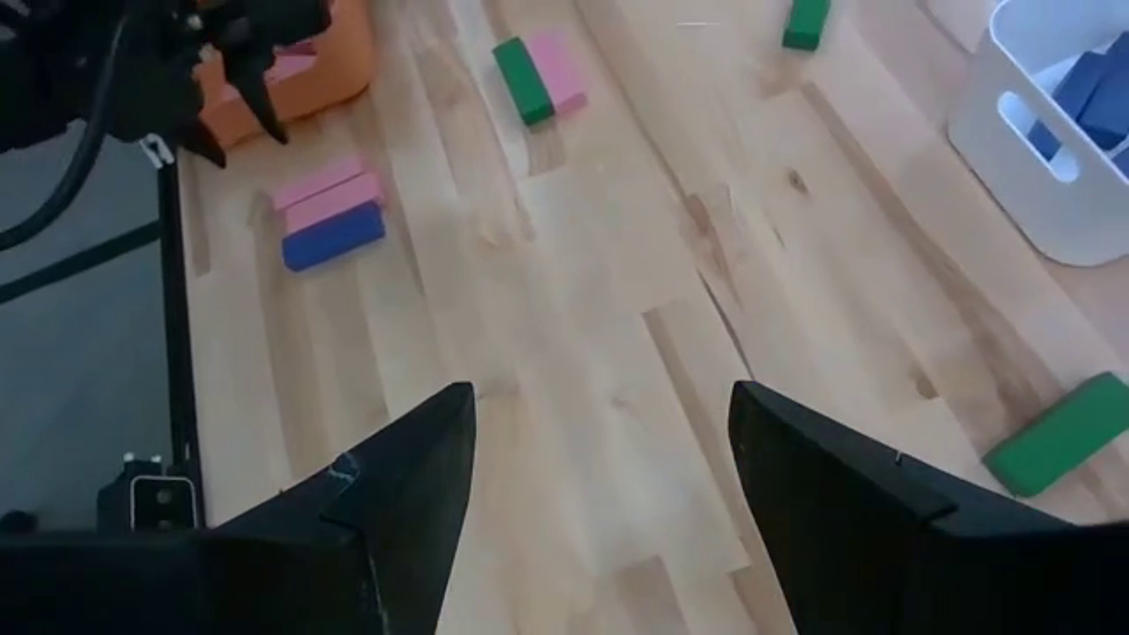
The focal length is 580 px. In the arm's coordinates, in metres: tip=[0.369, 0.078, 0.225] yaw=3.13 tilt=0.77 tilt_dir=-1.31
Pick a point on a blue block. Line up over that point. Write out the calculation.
Blue block: at (350, 230)
Going straight down, the gripper lands at: (688, 497)
Offset right in the picture ≈ -0.227 m
Offset up in the picture ≈ 0.188 m
Picture right, in the arm's axes = (cos(yaw), sin(yaw)) = (cos(3.13), sin(3.13)) = (-1.000, 0.012)
Picture up, in the arm's axes = (-sin(yaw), cos(yaw)) = (-0.012, -1.000)
Move = offset right · picture right + offset up · picture up = -0.227 · (-1.000, 0.012) + 0.188 · (-0.012, -1.000) = (0.225, -0.191) m
New position = tip + move = (0.369, 0.078) + (0.225, -0.191) = (0.594, -0.113) m
Distance to move = √(0.225² + (-0.191)²) = 0.295 m
Lined up before moving (within 0.02 m)? 0.295 ≥ 0.02, so no
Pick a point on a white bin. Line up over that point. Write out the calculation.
White bin: at (1064, 196)
Going straight down, the gripper lands at: (688, 497)
Offset right in the picture ≈ 0.201 m
Offset up in the picture ≈ 0.139 m
Picture right, in the arm's axes = (cos(yaw), sin(yaw)) = (cos(3.13), sin(3.13)) = (-1.000, 0.012)
Picture up, in the arm's axes = (-sin(yaw), cos(yaw)) = (-0.012, -1.000)
Move = offset right · picture right + offset up · picture up = 0.201 · (-1.000, 0.012) + 0.139 · (-0.012, -1.000) = (-0.203, -0.137) m
New position = tip + move = (0.369, 0.078) + (-0.203, -0.137) = (0.166, -0.059) m
Distance to move = √((-0.203)² + (-0.137)²) = 0.245 m
Lined up before moving (within 0.02 m)? 0.245 ≥ 0.02, so no
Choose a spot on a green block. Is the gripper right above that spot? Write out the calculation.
Green block: at (1084, 422)
Going straight down, the gripper lands at: (688, 497)
Offset right in the picture ≈ 0.195 m
Offset up in the picture ≈ 0.031 m
Picture right, in the arm's axes = (cos(yaw), sin(yaw)) = (cos(3.13), sin(3.13)) = (-1.000, 0.012)
Picture up, in the arm's axes = (-sin(yaw), cos(yaw)) = (-0.012, -1.000)
Move = offset right · picture right + offset up · picture up = 0.195 · (-1.000, 0.012) + 0.031 · (-0.012, -1.000) = (-0.195, -0.029) m
New position = tip + move = (0.369, 0.078) + (-0.195, -0.029) = (0.174, 0.049) m
Distance to move = √((-0.195)² + (-0.029)²) = 0.197 m
Lined up (within 0.02 m)? 0.197 ≥ 0.02, so no
